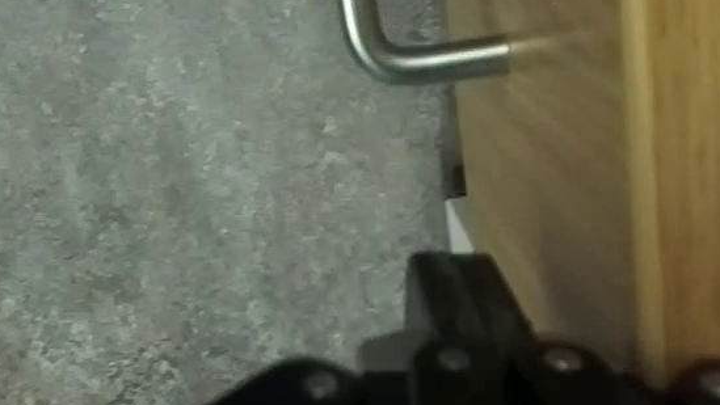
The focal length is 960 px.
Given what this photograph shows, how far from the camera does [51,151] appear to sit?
97.4 centimetres

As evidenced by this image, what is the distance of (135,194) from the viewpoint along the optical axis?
3.262ft

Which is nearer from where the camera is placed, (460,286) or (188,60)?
(460,286)

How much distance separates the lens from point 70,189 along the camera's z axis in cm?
98.7

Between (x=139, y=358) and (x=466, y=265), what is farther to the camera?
(x=139, y=358)

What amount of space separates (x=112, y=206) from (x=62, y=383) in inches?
8.53

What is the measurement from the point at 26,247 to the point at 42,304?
6.8cm

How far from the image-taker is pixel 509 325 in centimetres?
14.2

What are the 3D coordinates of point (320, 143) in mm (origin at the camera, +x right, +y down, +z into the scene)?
(-42, -61, 989)

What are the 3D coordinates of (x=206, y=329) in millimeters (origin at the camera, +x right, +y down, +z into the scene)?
(-169, 139, 1042)

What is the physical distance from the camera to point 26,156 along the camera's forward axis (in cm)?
97.2

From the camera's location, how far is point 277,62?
964mm

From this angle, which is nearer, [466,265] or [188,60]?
[466,265]

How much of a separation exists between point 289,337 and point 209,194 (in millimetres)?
182

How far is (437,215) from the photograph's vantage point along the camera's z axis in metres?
1.017

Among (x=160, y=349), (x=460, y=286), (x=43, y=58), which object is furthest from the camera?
(x=160, y=349)

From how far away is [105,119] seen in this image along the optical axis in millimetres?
970

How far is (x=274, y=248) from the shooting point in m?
1.020

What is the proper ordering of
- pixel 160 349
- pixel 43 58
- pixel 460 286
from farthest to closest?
1. pixel 160 349
2. pixel 43 58
3. pixel 460 286

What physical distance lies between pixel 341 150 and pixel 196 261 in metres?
0.197

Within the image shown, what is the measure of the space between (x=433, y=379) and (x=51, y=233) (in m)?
0.936

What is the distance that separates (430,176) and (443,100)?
80 millimetres

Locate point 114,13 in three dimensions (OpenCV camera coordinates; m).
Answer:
(-0.245, -0.189, 0.940)
